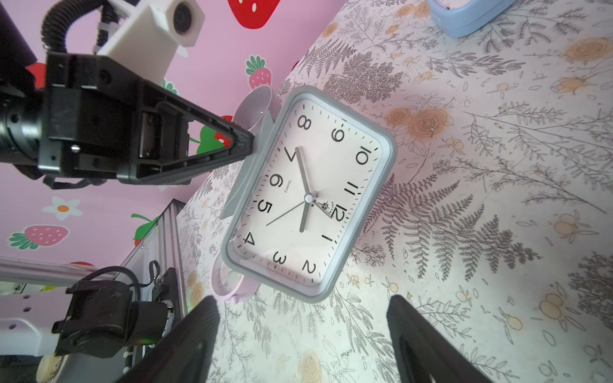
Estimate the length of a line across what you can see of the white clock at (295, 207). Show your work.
Actual size ≈ 13.7 cm
Opposite edges: (260, 281), (345, 106)
Size in the image = √((345 - 260)² + (281 - 106)²) = 195 px
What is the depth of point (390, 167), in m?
0.154
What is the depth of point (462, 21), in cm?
27.2
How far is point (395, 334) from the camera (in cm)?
9.0
